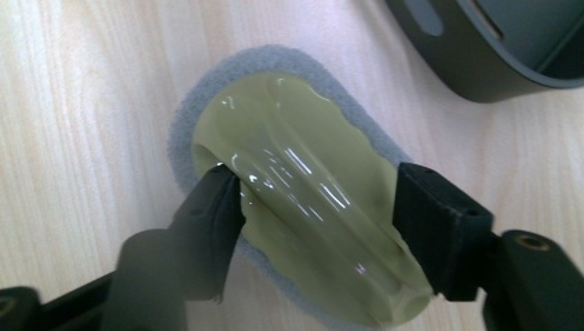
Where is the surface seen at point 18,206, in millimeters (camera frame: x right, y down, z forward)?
(-133, 20, 145)

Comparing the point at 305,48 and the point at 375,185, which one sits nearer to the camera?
the point at 375,185

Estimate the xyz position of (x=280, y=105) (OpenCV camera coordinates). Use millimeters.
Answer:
(-4, -20, 98)

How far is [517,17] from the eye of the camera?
5.58 inches

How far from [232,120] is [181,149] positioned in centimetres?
5.5

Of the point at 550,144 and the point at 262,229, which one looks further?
the point at 550,144

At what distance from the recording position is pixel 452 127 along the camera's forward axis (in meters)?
0.15

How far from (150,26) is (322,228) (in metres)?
0.12

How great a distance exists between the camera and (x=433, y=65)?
0.463 feet

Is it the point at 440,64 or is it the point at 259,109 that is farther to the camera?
the point at 440,64

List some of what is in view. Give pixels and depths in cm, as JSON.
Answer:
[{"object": "sponge", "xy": [303, 186], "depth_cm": 9.4}, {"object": "tray", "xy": [484, 47], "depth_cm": 10.7}]

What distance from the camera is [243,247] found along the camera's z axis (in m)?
0.15

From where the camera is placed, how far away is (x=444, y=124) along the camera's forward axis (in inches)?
5.84

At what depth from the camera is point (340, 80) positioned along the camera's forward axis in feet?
0.47

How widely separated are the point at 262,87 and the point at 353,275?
6.9 centimetres

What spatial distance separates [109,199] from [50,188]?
0.094 ft

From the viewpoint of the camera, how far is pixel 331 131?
0.329 ft

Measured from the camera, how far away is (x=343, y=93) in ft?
0.47
